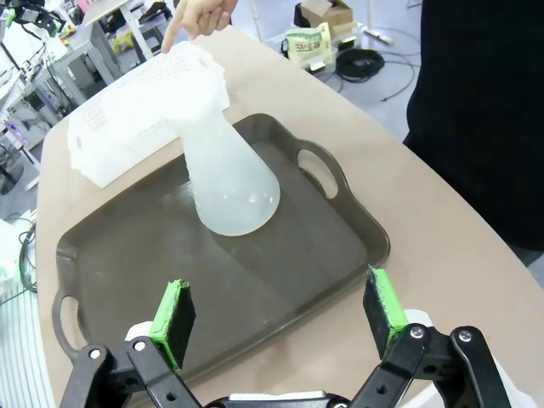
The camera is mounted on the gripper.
* **the spot at pixel 153,101 depth (from camera) (inches):** 20
* **more distant: the spot at pixel 385,371 or the spot at pixel 349,357:** spot at pixel 349,357
* **sensor-to-spot at pixel 177,140 distance (inches):** 20
* **the spot at pixel 230,257 z-depth (inches):** 14
* **measured depth of the spot at pixel 414,25 (inches):** 87
* **depth at the spot at pixel 395,334 (inches):** 4
* **3D dist the spot at pixel 414,25 to the spot at pixel 385,371 (inches):** 119
